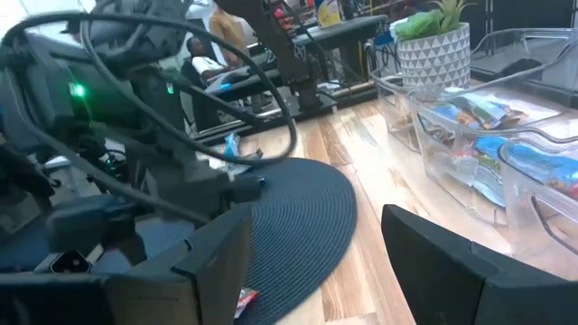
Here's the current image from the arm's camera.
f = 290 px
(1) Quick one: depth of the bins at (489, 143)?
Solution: Approx. 33.8 cm
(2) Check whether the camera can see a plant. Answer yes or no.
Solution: Yes
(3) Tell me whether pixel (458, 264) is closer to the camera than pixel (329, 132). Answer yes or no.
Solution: Yes
